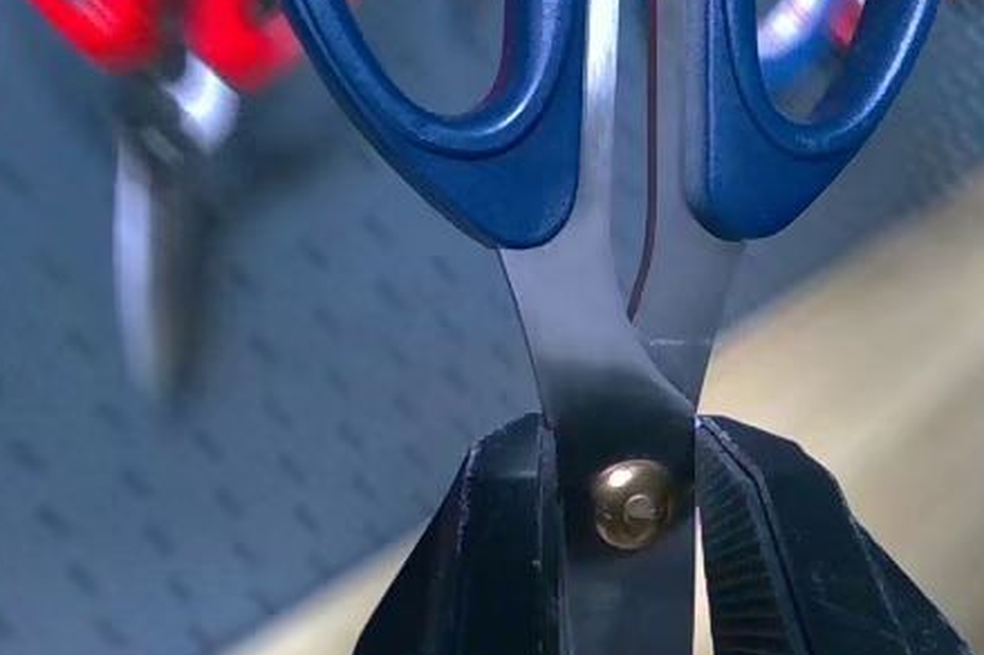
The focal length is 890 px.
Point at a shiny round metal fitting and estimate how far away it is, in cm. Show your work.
Position in the image: (635, 492)
Opposite edges: (633, 460), (633, 548)
Size in the image = 548 − 460 = 88 px
Actual size ≈ 1.0 cm
Depth = focal length × actual size ÷ size in the image = 890 × 1.0 ÷ 88 = 10.1 cm
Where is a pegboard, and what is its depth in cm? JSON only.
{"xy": [45, 543], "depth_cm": 27.5}
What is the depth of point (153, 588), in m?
0.31
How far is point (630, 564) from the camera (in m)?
0.10
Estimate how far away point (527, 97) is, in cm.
8.4
